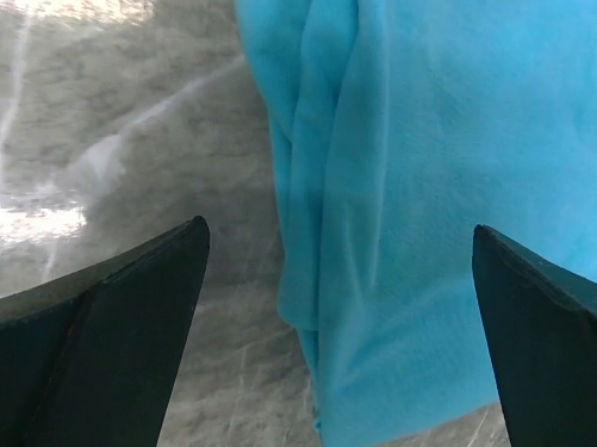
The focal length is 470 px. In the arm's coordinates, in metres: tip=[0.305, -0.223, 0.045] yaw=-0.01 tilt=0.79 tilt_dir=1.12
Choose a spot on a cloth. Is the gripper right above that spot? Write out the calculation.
Cloth: pixel (508, 61)
Spot straight below the gripper: (324, 222)
Offset right in the picture ≈ 0.071 m
Offset up in the picture ≈ 0.057 m
Picture right, in the arm's axes = (cos(yaw), sin(yaw)) = (cos(-0.01), sin(-0.01)) = (1.000, -0.010)
Picture up, in the arm's axes = (-sin(yaw), cos(yaw)) = (0.010, 1.000)
Move = offset right × picture right + offset up × picture up = 0.071 × (1.000, -0.010) + 0.057 × (0.010, 1.000) = (0.072, 0.056) m
Goal = tip + move = (0.305, -0.223) + (0.072, 0.056) = (0.377, -0.167) m
Distance to move = √(0.072² + 0.056²) = 0.091 m
Lined up (within 0.02 m)? 0.091 ≥ 0.02, so no
